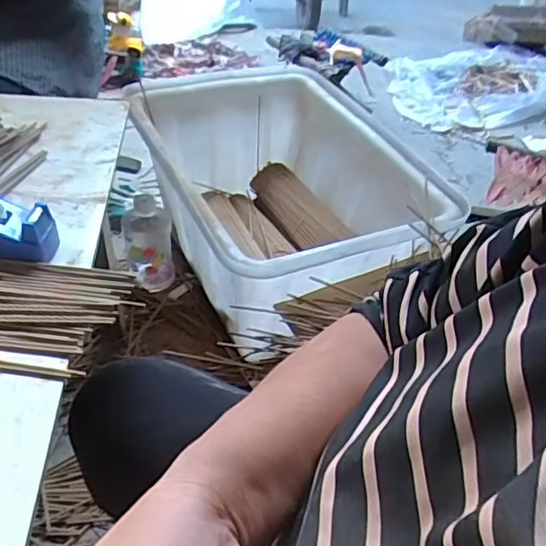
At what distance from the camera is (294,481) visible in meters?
0.288

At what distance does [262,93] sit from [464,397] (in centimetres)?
109.0

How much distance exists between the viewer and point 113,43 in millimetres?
1632

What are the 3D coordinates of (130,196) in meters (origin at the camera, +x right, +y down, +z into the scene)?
(-0.327, -0.175, 1.319)

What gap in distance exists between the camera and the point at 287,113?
49.51 inches

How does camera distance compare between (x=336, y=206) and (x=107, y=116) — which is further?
(x=336, y=206)

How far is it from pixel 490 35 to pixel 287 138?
1.409m

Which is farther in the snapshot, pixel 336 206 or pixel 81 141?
pixel 336 206

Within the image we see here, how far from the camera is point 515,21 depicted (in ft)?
7.453

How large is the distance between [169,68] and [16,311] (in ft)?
4.795

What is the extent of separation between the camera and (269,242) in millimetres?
1195

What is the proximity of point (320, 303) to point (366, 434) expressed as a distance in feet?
1.852

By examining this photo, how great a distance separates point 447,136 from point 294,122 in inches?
24.99

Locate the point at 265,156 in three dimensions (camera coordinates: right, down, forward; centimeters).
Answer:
(-1.7, -25.5, 126.1)

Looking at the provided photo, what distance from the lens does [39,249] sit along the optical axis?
0.553m

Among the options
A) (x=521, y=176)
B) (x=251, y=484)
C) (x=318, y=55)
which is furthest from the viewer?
(x=318, y=55)

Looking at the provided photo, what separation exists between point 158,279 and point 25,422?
0.680 m

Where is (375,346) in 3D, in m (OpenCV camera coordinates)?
(0.061, 0.044, 0.342)

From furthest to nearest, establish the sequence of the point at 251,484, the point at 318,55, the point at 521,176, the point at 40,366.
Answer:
the point at 318,55 → the point at 521,176 → the point at 40,366 → the point at 251,484

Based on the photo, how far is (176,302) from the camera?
109.7 cm

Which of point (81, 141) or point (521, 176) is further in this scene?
point (521, 176)

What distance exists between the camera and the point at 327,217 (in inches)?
45.94

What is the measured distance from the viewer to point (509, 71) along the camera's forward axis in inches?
79.73
